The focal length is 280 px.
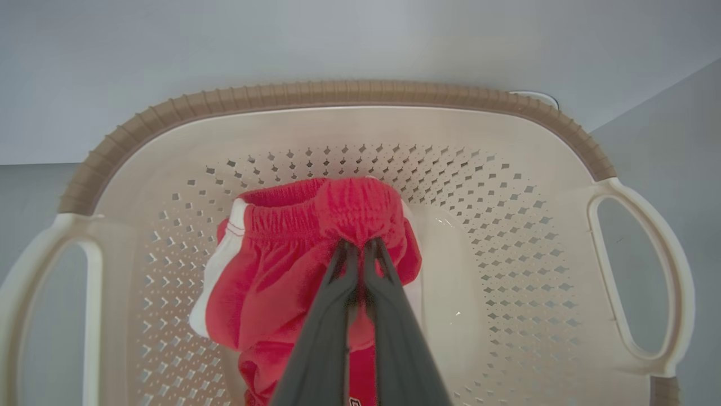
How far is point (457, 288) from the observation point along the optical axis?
0.242 meters

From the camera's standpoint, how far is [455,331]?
239 millimetres

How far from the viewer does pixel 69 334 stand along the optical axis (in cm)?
23.6

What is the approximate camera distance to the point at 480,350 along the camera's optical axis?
22.0 centimetres

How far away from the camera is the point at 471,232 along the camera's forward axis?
0.227 m

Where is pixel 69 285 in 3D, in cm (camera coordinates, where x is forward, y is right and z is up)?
(24.8, -27.9, -8.5)

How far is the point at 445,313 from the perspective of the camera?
0.246 meters

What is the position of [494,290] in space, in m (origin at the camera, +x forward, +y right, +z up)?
(0.217, 0.109, -0.075)

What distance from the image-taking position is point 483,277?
225 mm

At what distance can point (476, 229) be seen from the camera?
0.223 meters

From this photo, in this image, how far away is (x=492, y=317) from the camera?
21.7 cm

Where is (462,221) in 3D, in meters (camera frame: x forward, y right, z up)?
(0.229, 0.087, -0.021)
